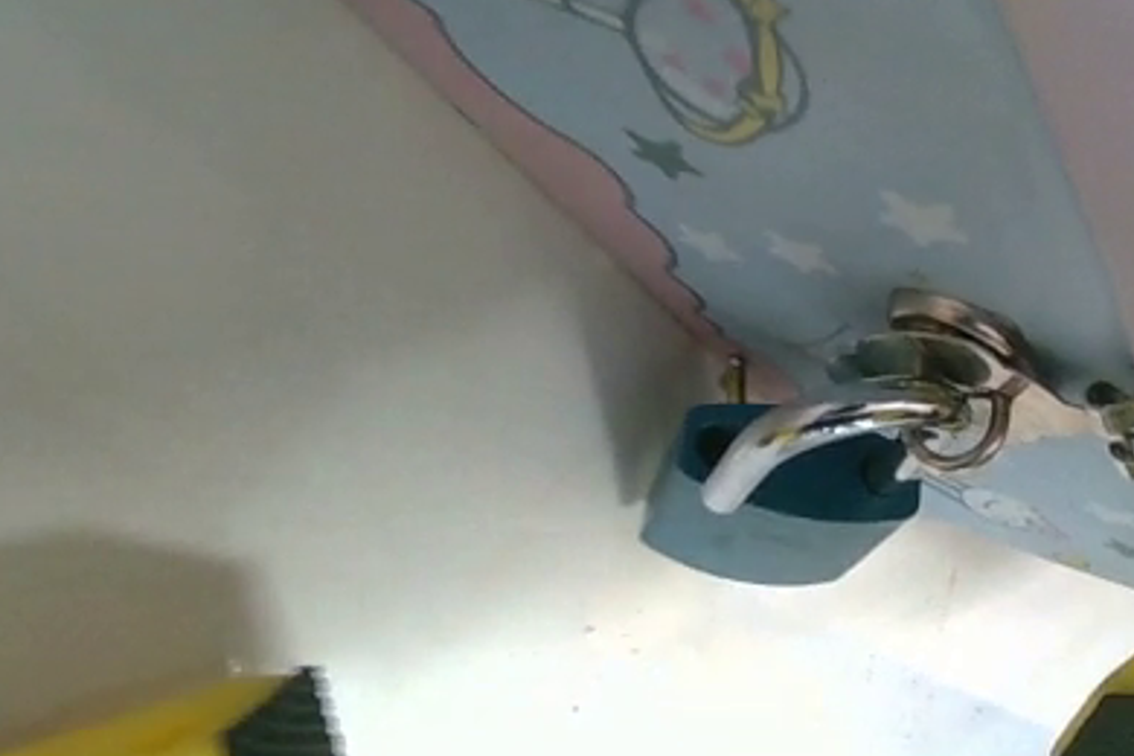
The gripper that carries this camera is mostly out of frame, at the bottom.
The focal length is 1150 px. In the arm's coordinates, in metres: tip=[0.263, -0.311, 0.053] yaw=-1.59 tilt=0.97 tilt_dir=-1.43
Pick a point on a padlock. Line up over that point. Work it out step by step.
Padlock: at (774, 510)
Going straight down, the gripper lands at: (451, 599)
Gap right in the image ≈ 0.019 m
Gap up in the image ≈ 0.009 m
Image right, in the arm's axes = (cos(yaw), sin(yaw)) = (cos(-1.59), sin(-1.59)) = (-0.019, -1.000)
Image up, in the arm's axes = (-sin(yaw), cos(yaw)) = (1.000, -0.019)
Move = gap right × image right + gap up × image up = 0.019 × (-0.019, -1.000) + 0.009 × (1.000, -0.019) = (0.009, -0.019) m
Goal = tip + move = (0.263, -0.311) + (0.009, -0.019) = (0.272, -0.330) m
Length of the move = √(0.009² + (-0.019)²) = 0.021 m
Lined up already (within 0.02 m)? 0.021 ≥ 0.02, so no
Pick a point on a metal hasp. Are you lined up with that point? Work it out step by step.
Metal hasp: at (1080, 423)
Going straight down, the gripper lands at: (451, 599)
Gap right in the image ≈ 0.026 m
Gap up in the image ≈ 0.022 m
Image right, in the arm's axes = (cos(yaw), sin(yaw)) = (cos(-1.59), sin(-1.59)) = (-0.019, -1.000)
Image up, in the arm's axes = (-sin(yaw), cos(yaw)) = (1.000, -0.019)
Move = gap right × image right + gap up × image up = 0.026 × (-0.019, -1.000) + 0.022 × (1.000, -0.019) = (0.022, -0.026) m
Goal = tip + move = (0.263, -0.311) + (0.022, -0.026) = (0.285, -0.337) m
Length of the move = √(0.022² + (-0.026)²) = 0.034 m
Lined up (within 0.02 m)? 0.034 ≥ 0.02, so no
